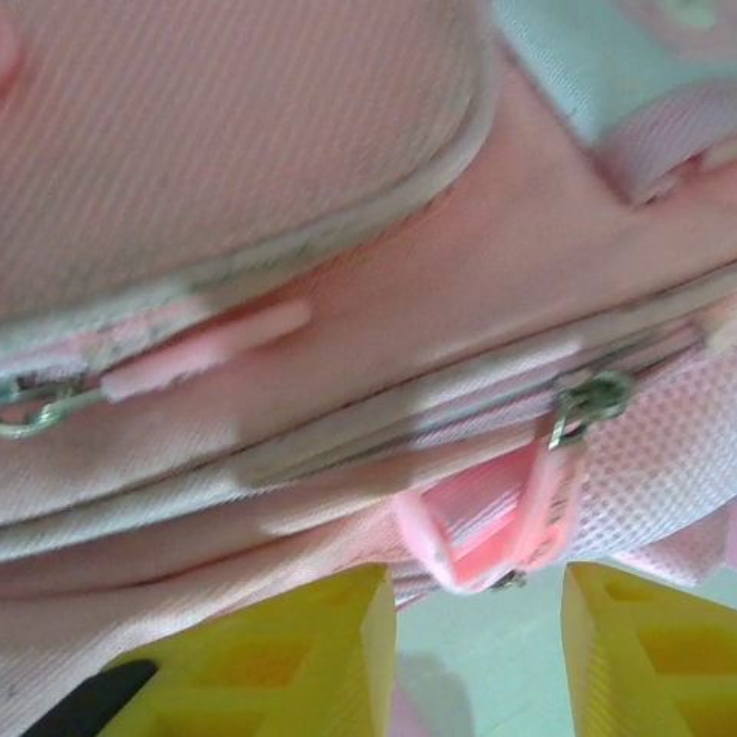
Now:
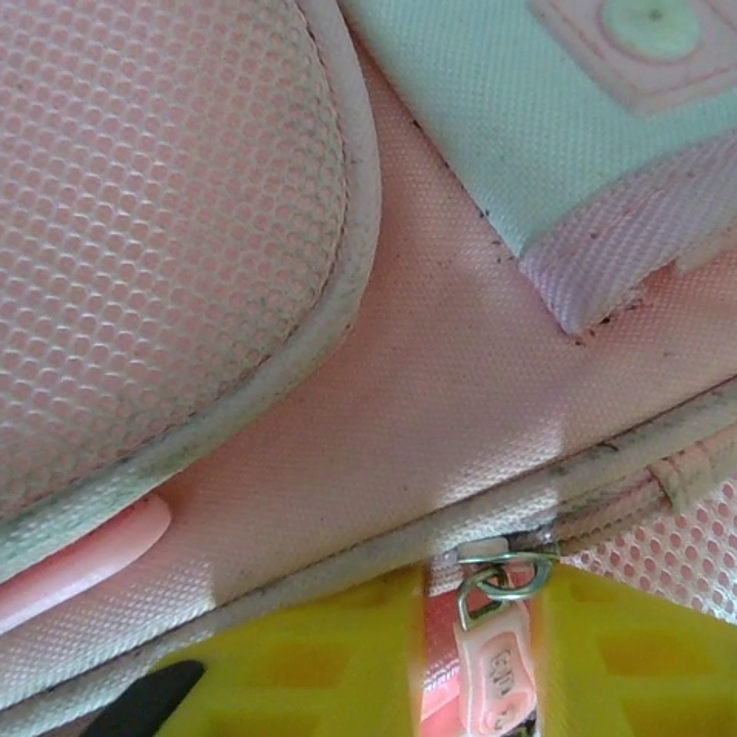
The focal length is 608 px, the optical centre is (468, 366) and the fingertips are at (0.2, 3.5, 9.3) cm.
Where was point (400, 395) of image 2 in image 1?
[501, 242]
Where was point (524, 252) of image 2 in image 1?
[601, 136]
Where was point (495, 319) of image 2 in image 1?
[569, 195]
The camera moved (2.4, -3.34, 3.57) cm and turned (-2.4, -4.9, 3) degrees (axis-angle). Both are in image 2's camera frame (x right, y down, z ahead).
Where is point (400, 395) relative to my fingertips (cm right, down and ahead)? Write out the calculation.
Match in image 1: (501, 242)
Lens distortion: small
Without the rotation = (501, 242) rotated by (2.4, 4.9, -3) degrees = (547, 211)
Shift in y = 211 - 395 = -184 px
Pixels from centre = 211 - 366 = -155 px
Depth = (focal length * move down - pixels from centre * move ahead) / shift = (608 * (-3.34) - (-155) * 3.57) / (-184) = (-2030.72 - (-553.35)) / (-184) = -1477.37 / (-184) = 8.0 cm
Right of the camera = (x - centre x) * depth / focal length = (400 - 468) * 8.0 / 608 = -0.9 cm
Down from the camera = (y - centre y) * depth / focal length = (395 - 366) * 8.0 / 608 = 0.4 cm
From the fingertips = (right, down, depth) - fingertips = (-0.9, 0.4, 8.0) - (0.2, 3.5, 9.3) = (-1.1, -3.1, -1.3) cm
Between the fingers? no
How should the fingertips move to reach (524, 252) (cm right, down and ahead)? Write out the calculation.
Match in image 1: (601, 136)
Lens distortion: small
Without the rotation = (601, 136) rotated by (2.4, 4.9, -3) degrees = (646, 93)
Shift in y = 93 - 252 = -159 px
Pixels from centre = 93 - 366 = -273 px
Depth = (focal length * move down - pixels from centre * move ahead) / shift = (608 * (-3.34) - (-273) * 3.57) / (-159) = (-2030.72 - (-974.61)) / (-159) = -1056.11 / (-159) = 6.6 cm
Right of the camera = (x - centre x) * depth / focal length = (524 - 468) * 6.6 / 608 = 0.6 cm
Down from the camera = (y - centre y) * depth / focal length = (252 - 366) * 6.6 / 608 = -1.2 cm
From the fingertips = (right, down, depth) - fingertips = (0.6, -1.2, 6.6) - (0.2, 3.5, 9.3) = (0.4, -4.7, -2.7) cm
Between the fingers? no
